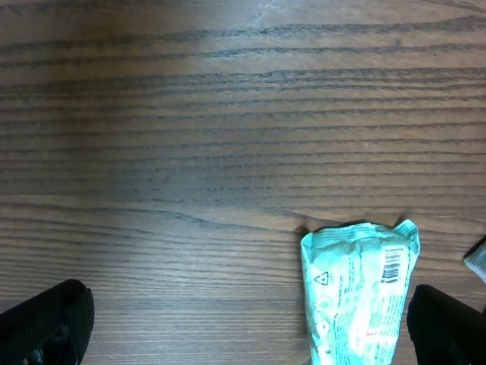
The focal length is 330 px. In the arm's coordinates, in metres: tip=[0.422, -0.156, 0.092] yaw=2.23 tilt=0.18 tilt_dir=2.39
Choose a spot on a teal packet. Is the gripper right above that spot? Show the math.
Teal packet: at (358, 257)
Going straight down, the gripper lands at: (214, 171)
Offset right in the image ≈ 0.085 m
Offset up in the image ≈ -0.053 m
Image right, in the arm's axes = (cos(yaw), sin(yaw)) = (cos(2.23), sin(2.23)) = (-0.612, 0.790)
Image up, in the arm's axes = (-sin(yaw), cos(yaw)) = (-0.790, -0.612)
Move = offset right * image right + offset up * image up = 0.085 * (-0.612, 0.790) + (-0.053) * (-0.790, -0.612) = (-0.010, 0.100) m
Target = tip + move = (0.422, -0.156) + (-0.010, 0.100) = (0.412, -0.056) m
Distance to move = sqrt((-0.010)^2 + 0.100^2) = 0.100 m
Lined up (within 0.02 m)? 0.100 >= 0.02, so no
